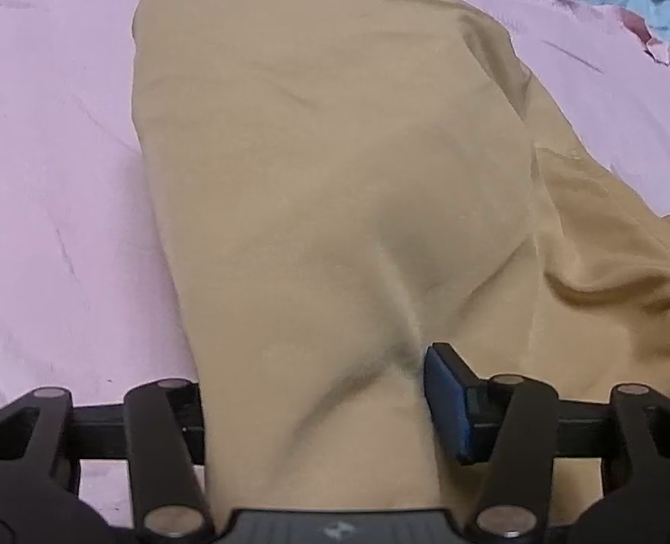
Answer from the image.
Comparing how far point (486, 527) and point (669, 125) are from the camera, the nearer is point (486, 527).
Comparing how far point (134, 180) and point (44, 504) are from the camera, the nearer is point (44, 504).
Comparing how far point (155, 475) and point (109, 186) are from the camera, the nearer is point (155, 475).
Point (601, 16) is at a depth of 49.8cm.
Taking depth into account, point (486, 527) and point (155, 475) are 4.4cm apart.
